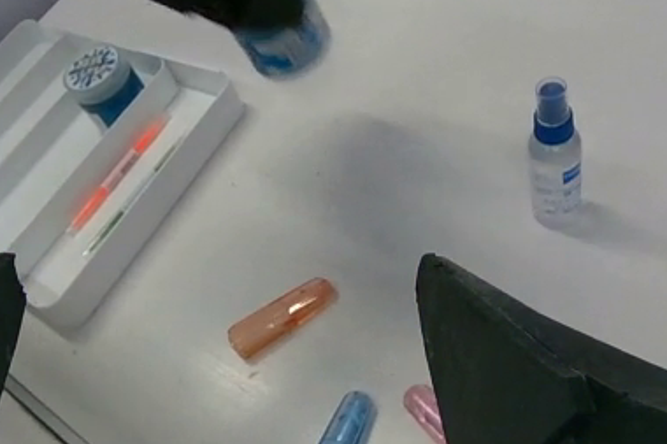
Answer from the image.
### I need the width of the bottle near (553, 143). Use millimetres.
about 31 mm

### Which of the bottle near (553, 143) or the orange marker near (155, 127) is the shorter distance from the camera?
the bottle

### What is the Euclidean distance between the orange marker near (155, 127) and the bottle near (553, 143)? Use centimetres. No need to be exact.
about 38 cm

